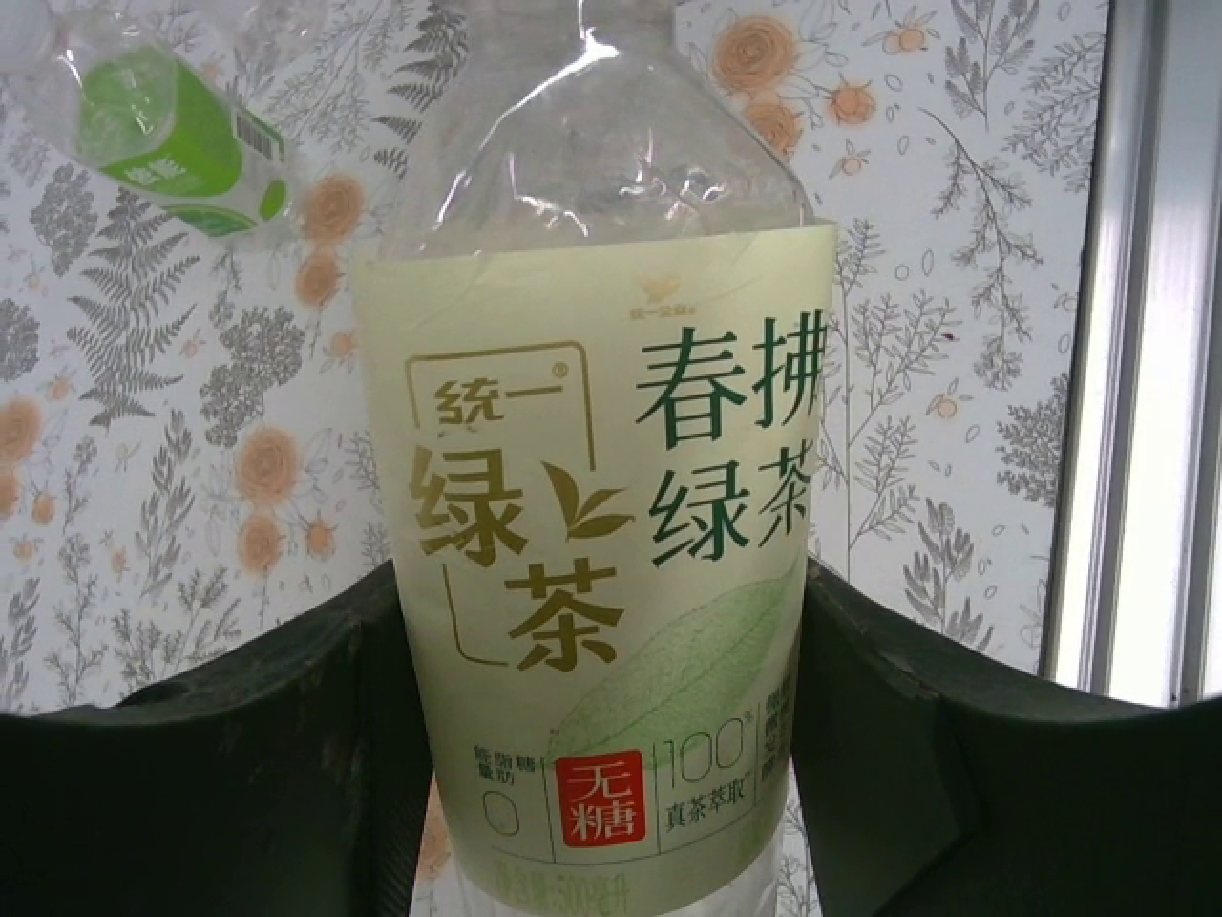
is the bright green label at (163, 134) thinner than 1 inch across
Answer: No
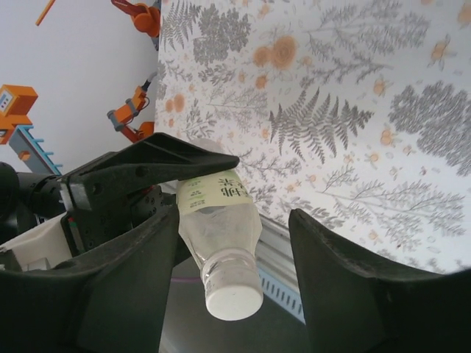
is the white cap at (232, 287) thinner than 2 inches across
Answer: Yes
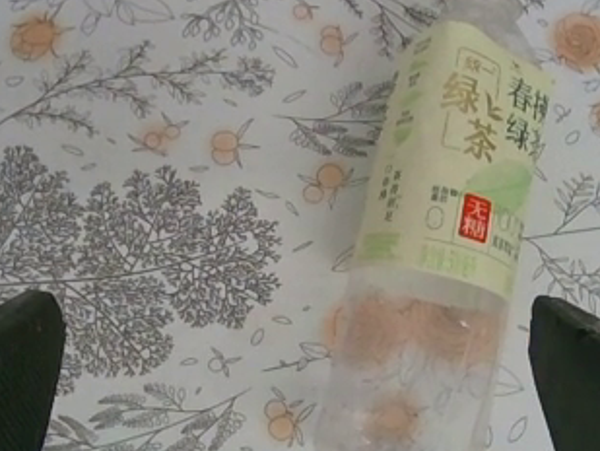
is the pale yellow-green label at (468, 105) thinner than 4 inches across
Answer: Yes
